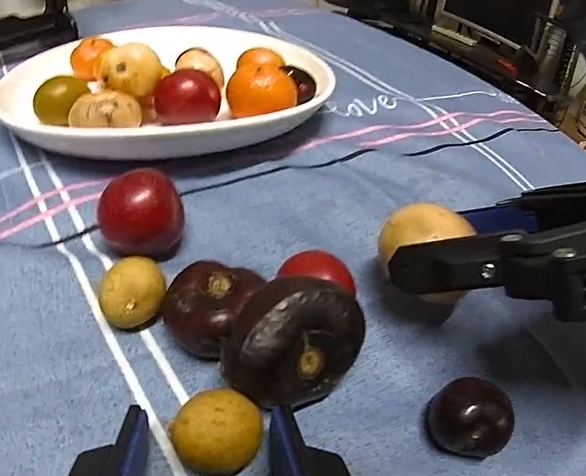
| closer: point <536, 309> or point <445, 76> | point <536, 309> |
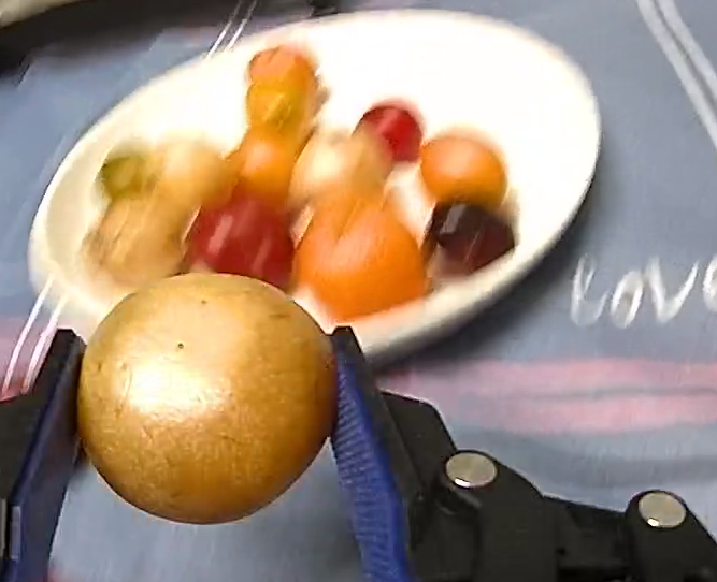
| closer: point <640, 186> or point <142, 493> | point <142, 493> |
